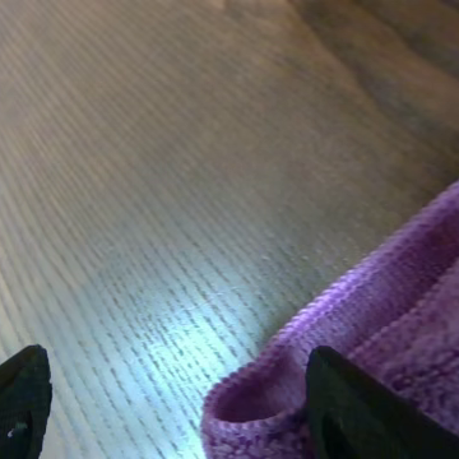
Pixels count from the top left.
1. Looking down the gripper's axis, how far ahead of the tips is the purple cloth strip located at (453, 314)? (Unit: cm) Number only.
1.2
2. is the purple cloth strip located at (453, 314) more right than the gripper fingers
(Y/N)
Y.
